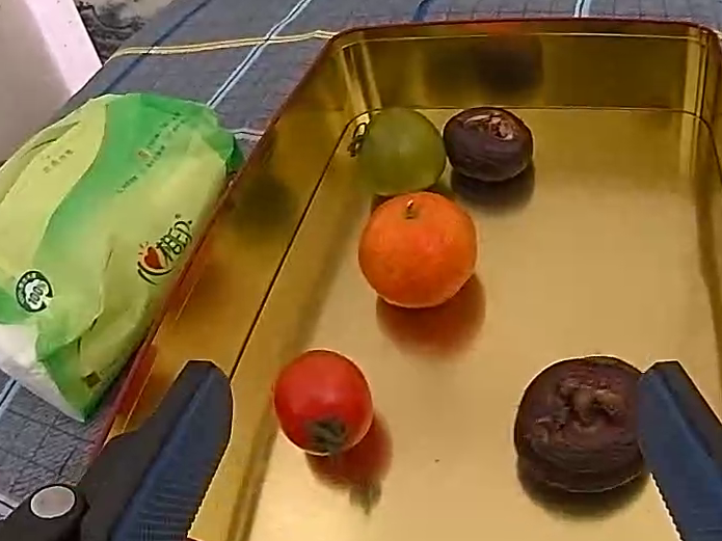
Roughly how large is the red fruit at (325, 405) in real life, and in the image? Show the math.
Physical size: about 3.1 cm
Opposite edges: (289, 364), (359, 445)
Size in pixels = sqrt((359 - 289)^2 + (445 - 364)^2) = 107 px
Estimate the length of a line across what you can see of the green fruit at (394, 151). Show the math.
Physical size: about 3.5 cm
Opposite edges: (358, 164), (439, 137)
Size in pixels = sqrt((439 - 358)^2 + (164 - 137)^2) = 85 px
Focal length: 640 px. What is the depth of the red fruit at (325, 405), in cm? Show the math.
Distance = focal length * physical size / size in pixels = 640 * 3.1 / 107 = 18.5 cm
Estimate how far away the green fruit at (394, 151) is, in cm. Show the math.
Distance = focal length * physical size / size in pixels = 640 * 3.5 / 85 = 26.4 cm
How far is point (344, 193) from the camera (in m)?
0.28
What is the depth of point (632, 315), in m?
0.21
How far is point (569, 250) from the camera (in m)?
0.24
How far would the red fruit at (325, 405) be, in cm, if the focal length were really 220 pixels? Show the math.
Distance = focal length * physical size / size in pixels = 220 * 3.1 / 107 = 6.4 cm
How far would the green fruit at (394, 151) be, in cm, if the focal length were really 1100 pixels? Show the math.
Distance = focal length * physical size / size in pixels = 1100 * 3.5 / 85 = 45.3 cm
